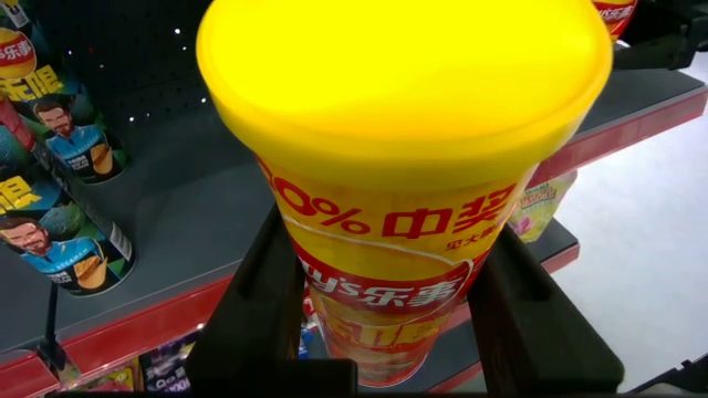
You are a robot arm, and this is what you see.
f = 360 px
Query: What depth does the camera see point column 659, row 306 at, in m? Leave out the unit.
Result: 1.36
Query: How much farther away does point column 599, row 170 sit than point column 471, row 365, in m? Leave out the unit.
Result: 0.69
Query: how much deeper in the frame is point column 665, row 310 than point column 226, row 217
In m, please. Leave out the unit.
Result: 0.96
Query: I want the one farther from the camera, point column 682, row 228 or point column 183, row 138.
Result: point column 682, row 228
